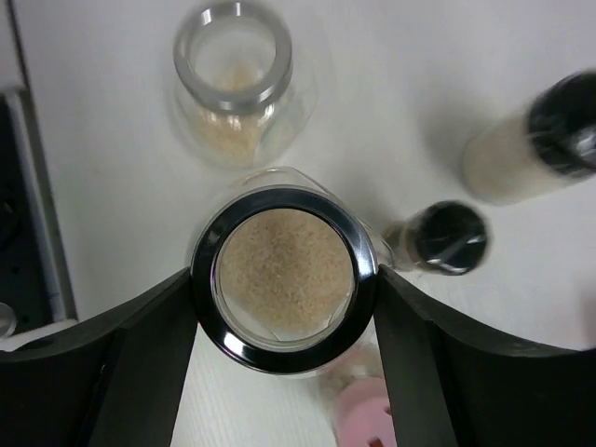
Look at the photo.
the wide jar width, estimated: 2.7 inches
the wide jar camera depth: 5.4 inches
